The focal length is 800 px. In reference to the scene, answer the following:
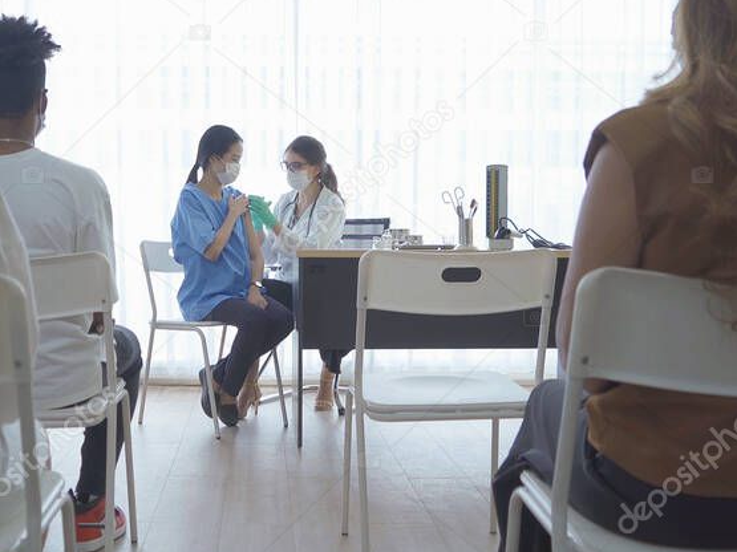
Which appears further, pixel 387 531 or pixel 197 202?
pixel 197 202

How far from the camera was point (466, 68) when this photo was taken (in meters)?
4.38

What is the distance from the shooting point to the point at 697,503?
0.96m

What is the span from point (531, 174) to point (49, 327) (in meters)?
3.28

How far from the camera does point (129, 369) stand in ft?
7.26

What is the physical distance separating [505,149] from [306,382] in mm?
1678

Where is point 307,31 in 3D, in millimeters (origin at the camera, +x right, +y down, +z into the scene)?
(-334, -1329, 4269)

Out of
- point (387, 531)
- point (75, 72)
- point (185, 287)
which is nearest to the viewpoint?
point (387, 531)

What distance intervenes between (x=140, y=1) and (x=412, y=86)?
154 centimetres

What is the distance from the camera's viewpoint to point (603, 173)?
96 cm

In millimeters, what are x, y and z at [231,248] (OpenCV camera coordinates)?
(-592, -118, 3399)

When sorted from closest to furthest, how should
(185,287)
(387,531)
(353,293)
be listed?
(387,531) → (353,293) → (185,287)

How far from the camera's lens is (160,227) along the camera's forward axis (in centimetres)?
428

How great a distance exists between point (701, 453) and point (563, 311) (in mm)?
230

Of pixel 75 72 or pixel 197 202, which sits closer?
pixel 197 202

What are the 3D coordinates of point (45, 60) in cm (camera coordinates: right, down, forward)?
(-76, -51, 181)

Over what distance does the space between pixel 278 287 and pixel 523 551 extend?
8.63 feet

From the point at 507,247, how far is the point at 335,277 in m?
0.62

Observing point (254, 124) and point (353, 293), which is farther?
point (254, 124)

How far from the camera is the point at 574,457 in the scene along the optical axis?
3.45 feet

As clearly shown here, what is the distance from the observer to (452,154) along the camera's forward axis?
441 centimetres

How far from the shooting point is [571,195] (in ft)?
14.9

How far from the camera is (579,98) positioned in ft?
14.7
